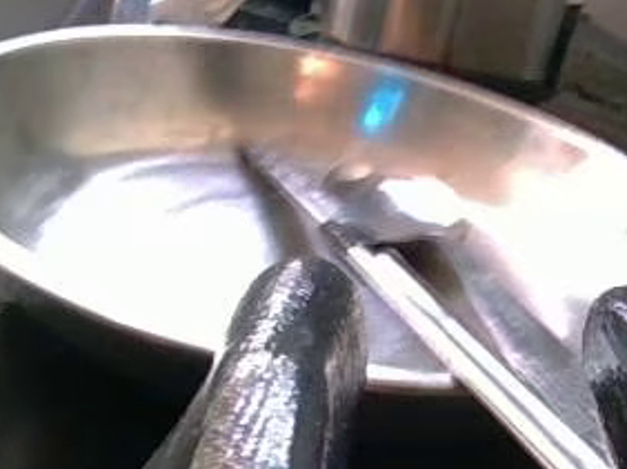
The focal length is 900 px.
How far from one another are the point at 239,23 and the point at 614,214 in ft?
0.875

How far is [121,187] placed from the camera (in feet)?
0.785

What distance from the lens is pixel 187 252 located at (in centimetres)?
22.2

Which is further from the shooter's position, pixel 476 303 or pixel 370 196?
pixel 370 196

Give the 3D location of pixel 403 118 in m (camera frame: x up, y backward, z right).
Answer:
(0.036, -0.280, 0.029)

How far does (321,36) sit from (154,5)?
0.080m

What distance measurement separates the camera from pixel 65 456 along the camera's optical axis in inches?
5.90

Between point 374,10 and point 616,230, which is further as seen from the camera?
point 374,10

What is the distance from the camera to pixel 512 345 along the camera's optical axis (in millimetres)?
191

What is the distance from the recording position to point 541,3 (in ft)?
1.357

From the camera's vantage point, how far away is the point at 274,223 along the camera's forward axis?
240mm

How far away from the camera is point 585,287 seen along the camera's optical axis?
227 millimetres

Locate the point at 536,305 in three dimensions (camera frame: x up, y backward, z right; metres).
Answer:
(-0.018, -0.219, 0.056)

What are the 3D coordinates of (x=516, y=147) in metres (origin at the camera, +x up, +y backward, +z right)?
(0.027, -0.270, 0.063)

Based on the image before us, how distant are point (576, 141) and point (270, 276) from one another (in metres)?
0.192

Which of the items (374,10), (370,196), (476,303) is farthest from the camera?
(374,10)

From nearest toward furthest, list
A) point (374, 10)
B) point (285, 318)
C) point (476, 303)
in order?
point (285, 318)
point (476, 303)
point (374, 10)

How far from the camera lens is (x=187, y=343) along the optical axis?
0.467 ft

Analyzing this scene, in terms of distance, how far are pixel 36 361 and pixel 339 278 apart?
97mm

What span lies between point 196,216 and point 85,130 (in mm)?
40

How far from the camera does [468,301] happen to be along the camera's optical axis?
21.0 centimetres

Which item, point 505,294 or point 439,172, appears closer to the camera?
point 505,294

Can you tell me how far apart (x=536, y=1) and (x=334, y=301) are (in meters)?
0.359
